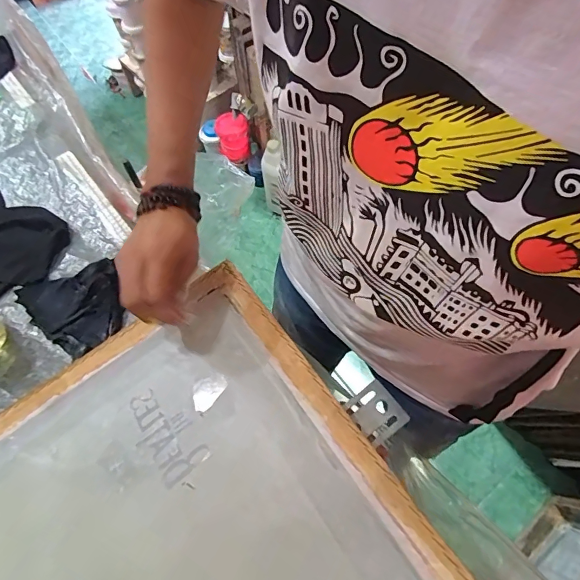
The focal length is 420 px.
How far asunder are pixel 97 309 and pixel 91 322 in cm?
1.9

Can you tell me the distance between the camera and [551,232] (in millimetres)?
214

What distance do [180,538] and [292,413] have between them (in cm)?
13.9

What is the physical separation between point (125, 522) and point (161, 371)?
0.134 meters

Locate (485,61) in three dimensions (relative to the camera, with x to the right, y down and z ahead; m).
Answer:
(0.088, -0.104, 0.182)

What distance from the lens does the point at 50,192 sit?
680mm

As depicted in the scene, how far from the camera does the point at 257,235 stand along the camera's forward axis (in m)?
1.661

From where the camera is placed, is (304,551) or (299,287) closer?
(304,551)

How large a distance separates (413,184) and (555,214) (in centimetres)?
8.2

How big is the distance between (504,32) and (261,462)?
1.214 ft

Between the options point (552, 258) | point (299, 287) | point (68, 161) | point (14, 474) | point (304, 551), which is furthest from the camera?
point (68, 161)

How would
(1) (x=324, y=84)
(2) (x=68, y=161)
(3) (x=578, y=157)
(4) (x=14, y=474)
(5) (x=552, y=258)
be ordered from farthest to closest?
(2) (x=68, y=161), (4) (x=14, y=474), (1) (x=324, y=84), (5) (x=552, y=258), (3) (x=578, y=157)

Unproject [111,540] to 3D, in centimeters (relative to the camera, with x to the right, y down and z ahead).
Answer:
(-15.7, 21.4, 38.8)

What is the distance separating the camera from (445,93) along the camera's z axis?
0.210 metres

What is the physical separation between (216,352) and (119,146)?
1.821 meters

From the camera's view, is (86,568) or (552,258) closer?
(552,258)

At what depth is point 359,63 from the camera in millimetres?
233

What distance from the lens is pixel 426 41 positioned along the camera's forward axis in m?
0.197

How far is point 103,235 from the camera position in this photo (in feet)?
2.090

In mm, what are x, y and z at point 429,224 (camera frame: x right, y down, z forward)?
(90, -45, 275)

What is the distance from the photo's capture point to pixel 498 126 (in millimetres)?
196

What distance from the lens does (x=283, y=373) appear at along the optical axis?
1.429 ft

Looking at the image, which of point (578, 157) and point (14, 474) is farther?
point (14, 474)
